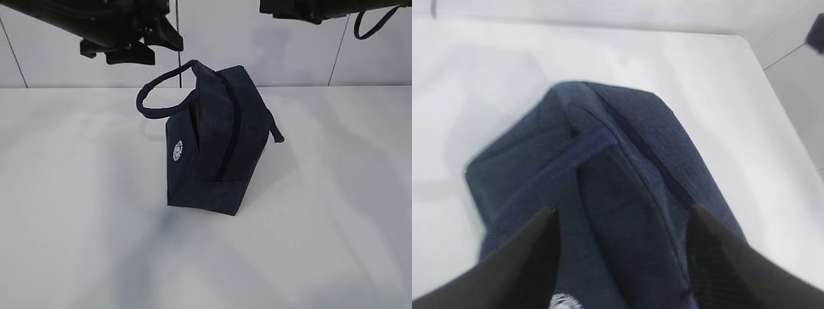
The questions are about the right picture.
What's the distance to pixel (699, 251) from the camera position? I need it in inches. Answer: 4.0in
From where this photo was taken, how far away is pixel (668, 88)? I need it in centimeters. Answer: 53.4cm
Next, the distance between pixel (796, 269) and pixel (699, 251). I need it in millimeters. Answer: 552mm
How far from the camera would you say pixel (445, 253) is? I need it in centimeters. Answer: 30.1cm
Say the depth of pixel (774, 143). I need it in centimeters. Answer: 63.5cm
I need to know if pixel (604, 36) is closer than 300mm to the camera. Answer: nope
